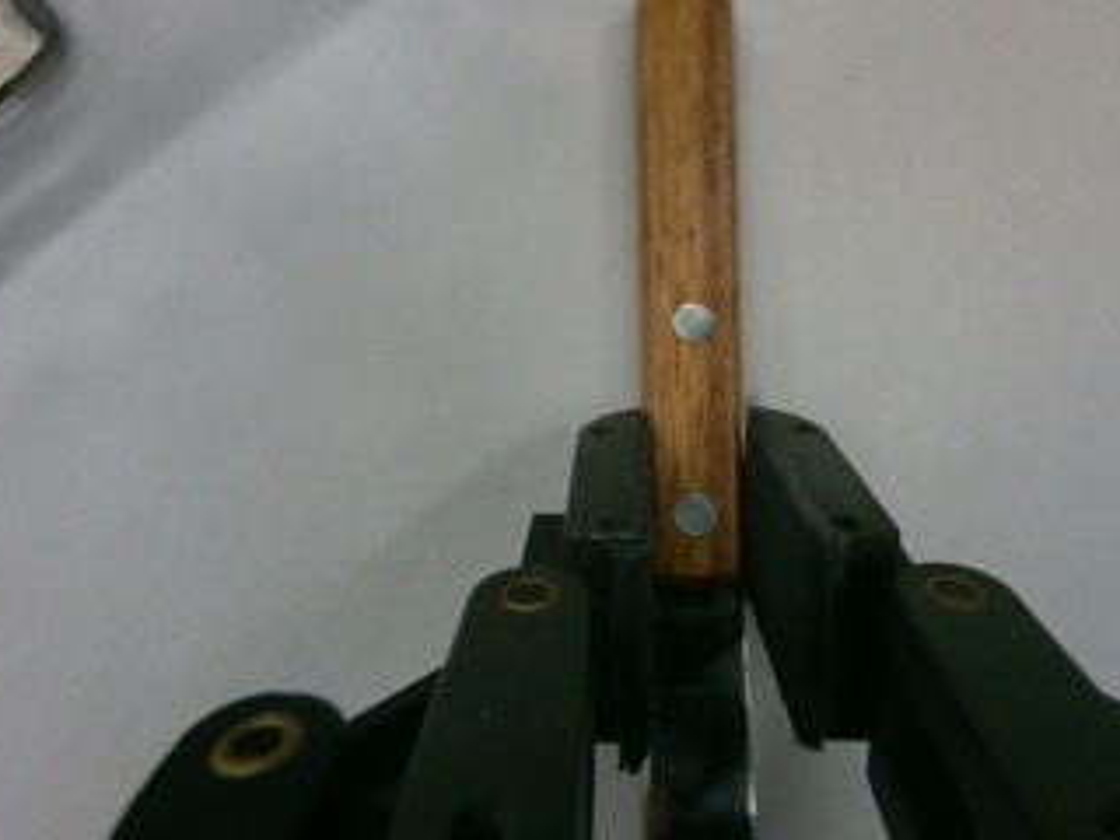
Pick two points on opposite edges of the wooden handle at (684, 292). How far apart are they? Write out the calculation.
Physical span ≈ 1.1 cm
Edges: (645, 293), (736, 291)
Span in the image = sqrt((736 - 645)^2 + (293 - 291)^2) = 91 px
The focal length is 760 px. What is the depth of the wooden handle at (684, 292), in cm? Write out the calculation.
Depth = focal length * physical span / span in the image = 760 * 1.1 / 91 = 9.2 cm
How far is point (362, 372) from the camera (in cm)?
11.9
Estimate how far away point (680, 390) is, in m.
0.09
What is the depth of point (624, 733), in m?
0.07
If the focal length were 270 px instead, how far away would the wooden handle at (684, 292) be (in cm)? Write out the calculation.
Depth = focal length * physical span / span in the image = 270 * 1.1 / 91 = 3.3 cm
